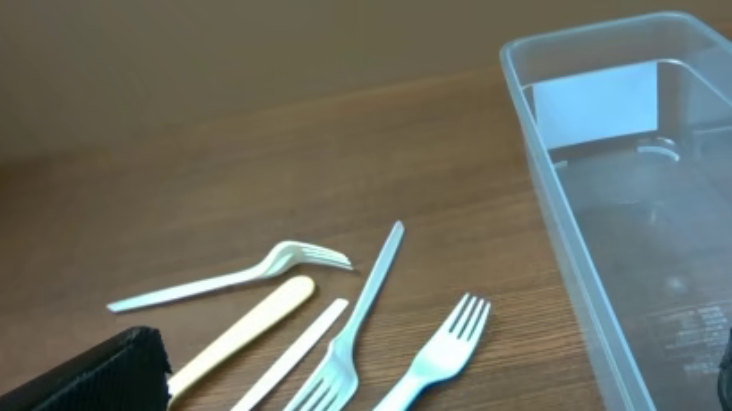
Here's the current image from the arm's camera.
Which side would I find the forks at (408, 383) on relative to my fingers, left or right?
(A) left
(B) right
(A)

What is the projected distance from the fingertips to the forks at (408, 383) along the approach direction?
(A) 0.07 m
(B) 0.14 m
(B)

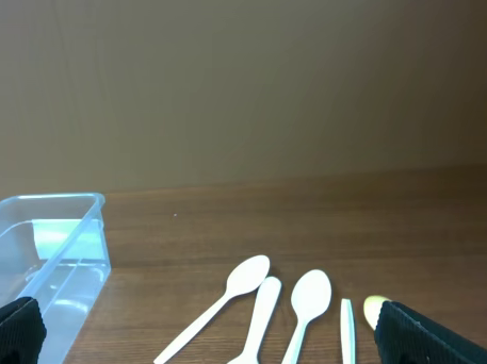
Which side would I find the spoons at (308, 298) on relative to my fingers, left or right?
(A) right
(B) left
(A)

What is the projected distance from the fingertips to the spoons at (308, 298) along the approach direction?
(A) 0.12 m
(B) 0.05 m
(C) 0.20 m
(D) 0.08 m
(C)

